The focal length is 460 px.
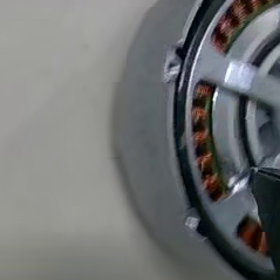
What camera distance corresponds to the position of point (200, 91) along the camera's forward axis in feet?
0.357

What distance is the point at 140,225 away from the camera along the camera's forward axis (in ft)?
0.409

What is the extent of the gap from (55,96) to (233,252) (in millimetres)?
55

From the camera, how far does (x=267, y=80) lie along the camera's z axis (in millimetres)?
114

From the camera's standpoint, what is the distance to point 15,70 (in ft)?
0.363

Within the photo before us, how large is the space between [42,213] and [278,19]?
0.238ft

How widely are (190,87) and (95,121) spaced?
2.7 centimetres

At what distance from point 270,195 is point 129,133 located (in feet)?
0.124

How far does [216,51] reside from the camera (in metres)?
0.110

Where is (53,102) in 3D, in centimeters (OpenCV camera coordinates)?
(-2.2, -1.0, 11.5)

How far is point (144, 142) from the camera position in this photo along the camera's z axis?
0.115 m

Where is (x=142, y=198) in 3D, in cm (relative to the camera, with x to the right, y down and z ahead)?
(0.0, 1.5, 12.2)

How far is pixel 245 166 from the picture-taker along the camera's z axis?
11.4 cm

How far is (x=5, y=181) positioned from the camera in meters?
0.108

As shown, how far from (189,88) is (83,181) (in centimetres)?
3.5

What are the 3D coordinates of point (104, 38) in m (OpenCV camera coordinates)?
(-0.009, -0.027, 0.122)

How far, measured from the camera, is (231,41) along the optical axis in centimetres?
11.5

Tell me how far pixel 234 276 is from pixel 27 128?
59mm
